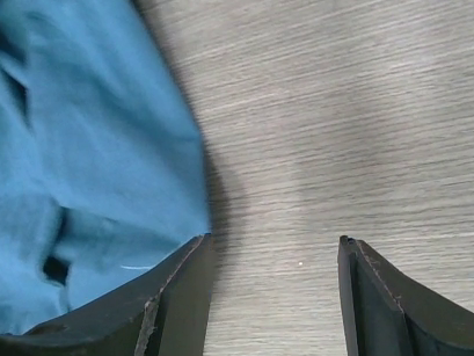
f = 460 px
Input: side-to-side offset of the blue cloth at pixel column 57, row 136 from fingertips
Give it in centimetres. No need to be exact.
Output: left: 13
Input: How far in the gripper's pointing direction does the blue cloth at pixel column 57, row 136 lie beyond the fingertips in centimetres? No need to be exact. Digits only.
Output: 12
